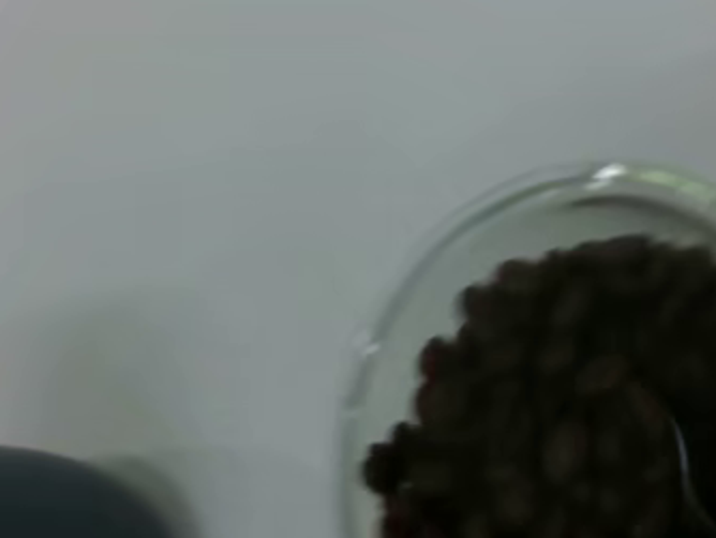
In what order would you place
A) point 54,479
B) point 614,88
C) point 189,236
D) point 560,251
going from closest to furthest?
point 560,251, point 614,88, point 54,479, point 189,236

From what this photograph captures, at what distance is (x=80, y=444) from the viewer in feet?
1.231

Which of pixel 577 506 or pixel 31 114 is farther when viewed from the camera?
pixel 31 114

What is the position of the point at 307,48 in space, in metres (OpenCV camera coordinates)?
(-0.013, -0.059, 0.355)

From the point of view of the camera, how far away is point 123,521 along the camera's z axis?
0.324m

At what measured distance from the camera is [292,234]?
34.2 centimetres

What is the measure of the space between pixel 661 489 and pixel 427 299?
0.164 ft

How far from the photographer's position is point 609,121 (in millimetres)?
289

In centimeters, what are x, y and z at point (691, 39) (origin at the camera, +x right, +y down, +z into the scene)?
(7.0, -4.8, 28.2)

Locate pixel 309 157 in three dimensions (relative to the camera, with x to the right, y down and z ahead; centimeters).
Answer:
(-1.3, -2.9, 34.4)

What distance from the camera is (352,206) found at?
331 millimetres

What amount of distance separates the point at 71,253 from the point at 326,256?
0.341 ft

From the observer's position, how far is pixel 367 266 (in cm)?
32.3

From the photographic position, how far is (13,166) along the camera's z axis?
1.408 feet

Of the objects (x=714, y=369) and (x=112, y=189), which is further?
(x=112, y=189)

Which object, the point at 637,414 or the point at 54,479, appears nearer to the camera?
the point at 637,414

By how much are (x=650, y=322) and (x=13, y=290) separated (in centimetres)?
26.4

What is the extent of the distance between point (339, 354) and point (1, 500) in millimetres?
87

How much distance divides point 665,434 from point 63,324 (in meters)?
0.244

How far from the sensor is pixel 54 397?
38.8 cm

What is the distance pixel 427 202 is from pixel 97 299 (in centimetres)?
12.0

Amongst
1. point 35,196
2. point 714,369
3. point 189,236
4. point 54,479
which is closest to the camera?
point 714,369

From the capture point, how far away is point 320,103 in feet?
1.139
